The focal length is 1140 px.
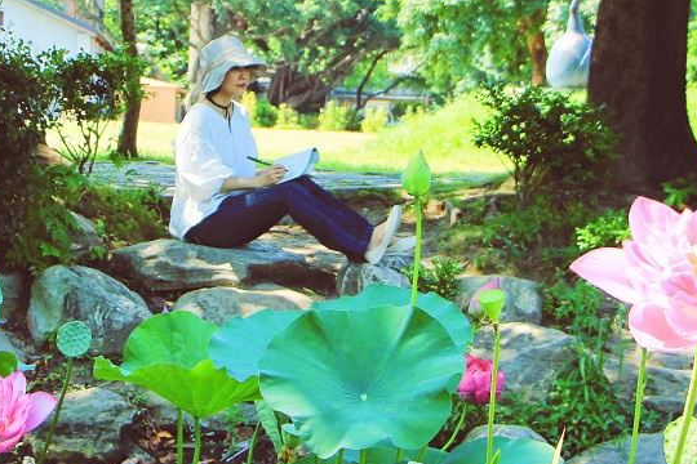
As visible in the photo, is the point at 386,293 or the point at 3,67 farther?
the point at 3,67

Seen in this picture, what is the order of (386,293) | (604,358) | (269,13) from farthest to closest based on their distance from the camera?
(269,13)
(604,358)
(386,293)

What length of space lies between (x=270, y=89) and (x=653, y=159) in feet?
94.4

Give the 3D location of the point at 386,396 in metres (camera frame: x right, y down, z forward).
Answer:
(0.05, 0.23, 1.66)

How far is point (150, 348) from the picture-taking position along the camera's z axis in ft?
6.66

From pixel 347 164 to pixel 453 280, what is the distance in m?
8.44

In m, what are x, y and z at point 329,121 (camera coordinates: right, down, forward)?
(-0.48, -2.78, 28.87)

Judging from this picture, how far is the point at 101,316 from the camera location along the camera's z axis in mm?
4773

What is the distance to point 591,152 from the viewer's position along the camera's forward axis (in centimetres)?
661

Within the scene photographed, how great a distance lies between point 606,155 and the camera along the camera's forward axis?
667 centimetres

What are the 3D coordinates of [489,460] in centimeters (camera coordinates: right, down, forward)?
(15, 25, 130)

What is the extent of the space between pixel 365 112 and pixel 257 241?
25.8 m

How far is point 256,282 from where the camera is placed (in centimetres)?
540

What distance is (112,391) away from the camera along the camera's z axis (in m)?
4.40

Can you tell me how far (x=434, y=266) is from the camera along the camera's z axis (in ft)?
18.0

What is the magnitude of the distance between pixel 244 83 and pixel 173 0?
3116 cm

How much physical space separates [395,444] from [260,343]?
0.46 m

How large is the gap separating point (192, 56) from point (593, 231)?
29.8 metres

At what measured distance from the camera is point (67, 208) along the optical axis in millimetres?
5552

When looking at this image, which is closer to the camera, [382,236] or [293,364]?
[293,364]

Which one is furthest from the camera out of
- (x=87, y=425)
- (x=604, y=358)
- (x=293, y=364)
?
(x=604, y=358)

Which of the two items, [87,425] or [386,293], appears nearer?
[386,293]

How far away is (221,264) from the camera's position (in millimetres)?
5301
